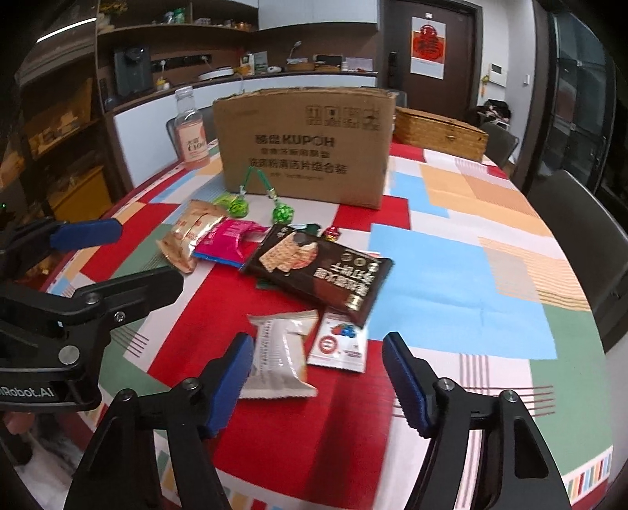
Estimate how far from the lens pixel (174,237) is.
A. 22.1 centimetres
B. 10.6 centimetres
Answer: A
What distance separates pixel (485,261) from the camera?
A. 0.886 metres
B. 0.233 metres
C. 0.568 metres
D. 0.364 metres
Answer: B
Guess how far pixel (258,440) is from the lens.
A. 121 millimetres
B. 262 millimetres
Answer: A
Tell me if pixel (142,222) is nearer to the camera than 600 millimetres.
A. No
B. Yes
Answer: B
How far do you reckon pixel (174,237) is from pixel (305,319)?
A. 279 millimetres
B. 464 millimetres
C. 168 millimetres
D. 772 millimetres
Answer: C
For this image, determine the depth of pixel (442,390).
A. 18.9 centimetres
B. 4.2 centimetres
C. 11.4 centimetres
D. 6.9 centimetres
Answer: D
